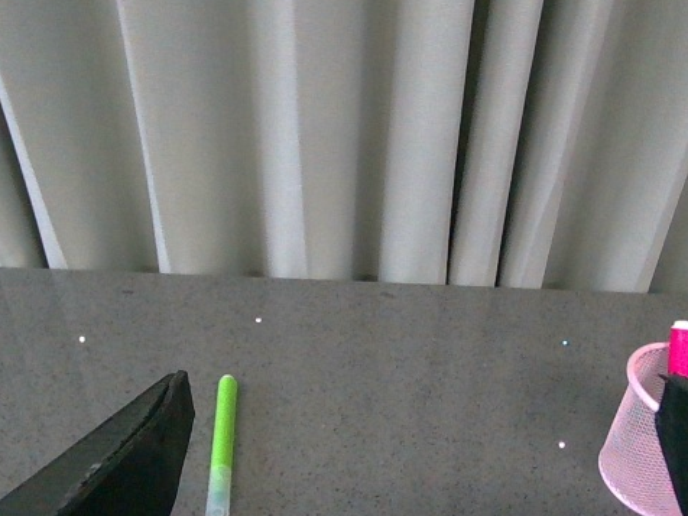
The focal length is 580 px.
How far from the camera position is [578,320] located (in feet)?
1.993

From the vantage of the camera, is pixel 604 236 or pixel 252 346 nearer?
pixel 252 346

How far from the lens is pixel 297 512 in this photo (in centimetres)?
39.4

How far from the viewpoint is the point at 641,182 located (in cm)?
60.4

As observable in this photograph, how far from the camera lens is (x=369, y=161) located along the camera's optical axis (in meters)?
0.621

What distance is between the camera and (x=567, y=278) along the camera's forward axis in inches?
27.40

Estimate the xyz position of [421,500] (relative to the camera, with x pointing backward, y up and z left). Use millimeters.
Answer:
(-404, -173, -55)

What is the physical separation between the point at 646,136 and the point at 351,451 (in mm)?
434

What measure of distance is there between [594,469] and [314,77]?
413mm

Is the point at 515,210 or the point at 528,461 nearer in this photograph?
the point at 528,461

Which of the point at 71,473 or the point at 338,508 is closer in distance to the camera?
the point at 71,473

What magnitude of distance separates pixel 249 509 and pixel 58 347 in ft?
0.882

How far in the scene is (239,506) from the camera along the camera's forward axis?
1.305 ft

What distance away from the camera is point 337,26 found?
0.530 m

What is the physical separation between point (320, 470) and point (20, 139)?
429mm

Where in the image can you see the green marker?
(220,444)

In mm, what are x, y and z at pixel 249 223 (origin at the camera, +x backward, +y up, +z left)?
(-676, 40, 109)

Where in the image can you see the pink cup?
(656,447)

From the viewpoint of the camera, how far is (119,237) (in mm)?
687
